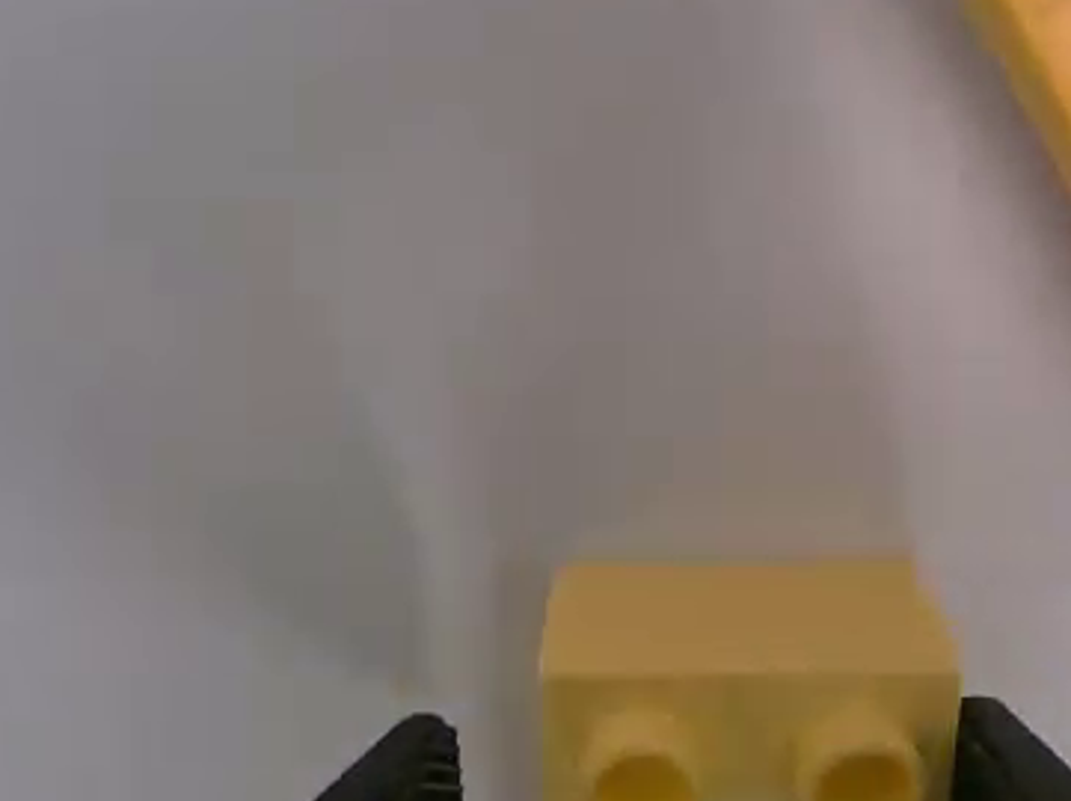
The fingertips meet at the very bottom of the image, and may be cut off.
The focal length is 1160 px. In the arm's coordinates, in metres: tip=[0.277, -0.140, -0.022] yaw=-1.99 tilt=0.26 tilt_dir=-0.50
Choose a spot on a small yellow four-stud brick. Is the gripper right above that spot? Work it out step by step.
Small yellow four-stud brick: pixel (749, 790)
Spot straight below the gripper: (704, 772)
Offset right in the image ≈ 0.003 m
Offset up in the image ≈ 0.003 m
Image right, in the arm's axes = (cos(yaw), sin(yaw)) = (cos(-1.99), sin(-1.99)) = (-0.407, -0.913)
Image up, in the arm's axes = (-sin(yaw), cos(yaw)) = (0.913, -0.407)
Move = offset right * image right + offset up * image up = 0.003 * (-0.407, -0.913) + 0.003 * (0.913, -0.407) = (0.002, -0.004) m
New position = tip + move = (0.277, -0.140) + (0.002, -0.004) = (0.279, -0.144) m
Length of the move = sqrt(0.002^2 + (-0.004)^2) = 0.004 m
Lined up (within 0.02 m)? 0.004 < 0.02, so yes
